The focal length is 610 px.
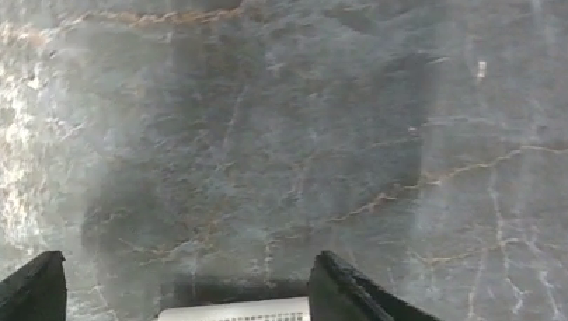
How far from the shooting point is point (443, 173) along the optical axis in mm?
155

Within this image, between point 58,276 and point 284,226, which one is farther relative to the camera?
point 284,226

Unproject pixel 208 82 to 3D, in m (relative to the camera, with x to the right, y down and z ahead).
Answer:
(-0.018, -0.019, 0.145)

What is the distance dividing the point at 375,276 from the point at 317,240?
0.061ft

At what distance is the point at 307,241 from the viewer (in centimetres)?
15.9

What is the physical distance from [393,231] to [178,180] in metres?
0.056

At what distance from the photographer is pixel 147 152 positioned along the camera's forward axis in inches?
5.86

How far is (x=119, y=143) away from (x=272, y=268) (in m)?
0.052

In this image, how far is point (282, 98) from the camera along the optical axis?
14.7 centimetres

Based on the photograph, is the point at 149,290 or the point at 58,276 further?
the point at 149,290

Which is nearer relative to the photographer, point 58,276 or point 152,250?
point 58,276

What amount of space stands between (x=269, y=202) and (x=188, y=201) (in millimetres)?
21

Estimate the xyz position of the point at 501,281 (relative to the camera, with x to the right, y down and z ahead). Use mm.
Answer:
(56, 32, 166)

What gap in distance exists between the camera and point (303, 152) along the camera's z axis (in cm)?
15.1

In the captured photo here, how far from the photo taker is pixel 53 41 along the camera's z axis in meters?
0.139

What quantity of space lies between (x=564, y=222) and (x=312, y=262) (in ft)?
0.206

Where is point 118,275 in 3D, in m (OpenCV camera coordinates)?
(-0.045, 0.031, 0.159)

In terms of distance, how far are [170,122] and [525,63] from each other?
0.083 meters

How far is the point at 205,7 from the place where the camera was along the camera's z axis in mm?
139

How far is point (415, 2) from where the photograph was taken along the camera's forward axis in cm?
14.2

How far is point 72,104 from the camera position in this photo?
144mm
